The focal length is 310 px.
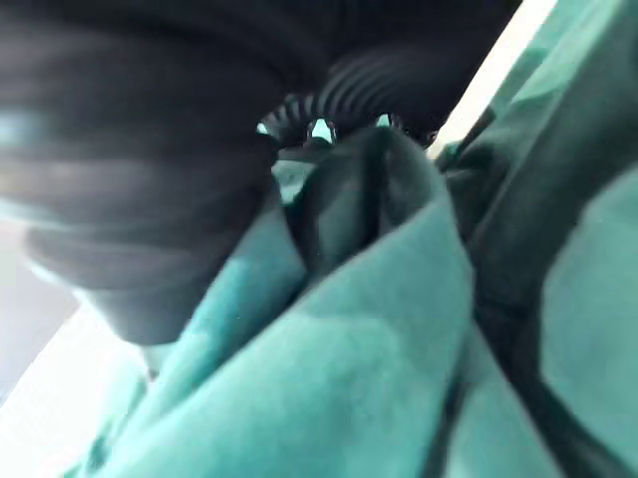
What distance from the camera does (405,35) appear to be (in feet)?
0.346

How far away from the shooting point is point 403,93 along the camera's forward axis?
0.430 ft

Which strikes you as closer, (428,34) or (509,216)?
(509,216)

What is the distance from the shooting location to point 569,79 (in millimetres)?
76

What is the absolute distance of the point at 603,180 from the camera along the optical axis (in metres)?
0.061

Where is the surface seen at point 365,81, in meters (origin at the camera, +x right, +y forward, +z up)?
(0.024, 0.124, 0.068)

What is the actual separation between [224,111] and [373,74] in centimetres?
8.3

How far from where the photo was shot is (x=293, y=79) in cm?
8.9

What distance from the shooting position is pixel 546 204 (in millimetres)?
66

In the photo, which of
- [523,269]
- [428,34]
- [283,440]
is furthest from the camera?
[428,34]

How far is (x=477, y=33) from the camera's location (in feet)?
0.356

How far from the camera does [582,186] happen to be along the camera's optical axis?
6.3 centimetres

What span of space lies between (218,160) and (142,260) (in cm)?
2.7

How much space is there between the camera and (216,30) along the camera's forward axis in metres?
0.053

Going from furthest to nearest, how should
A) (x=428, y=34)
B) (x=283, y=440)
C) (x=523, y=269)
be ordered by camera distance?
(x=428, y=34), (x=523, y=269), (x=283, y=440)

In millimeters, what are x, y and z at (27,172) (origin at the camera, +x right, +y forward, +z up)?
(-49, 56, 14)

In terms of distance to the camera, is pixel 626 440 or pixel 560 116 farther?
pixel 560 116

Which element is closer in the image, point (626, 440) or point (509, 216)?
point (626, 440)

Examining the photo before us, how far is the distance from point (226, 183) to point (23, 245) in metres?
0.043

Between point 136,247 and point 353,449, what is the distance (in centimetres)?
5.6

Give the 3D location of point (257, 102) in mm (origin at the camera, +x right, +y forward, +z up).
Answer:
(-10, 68, 33)

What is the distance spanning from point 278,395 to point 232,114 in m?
0.054
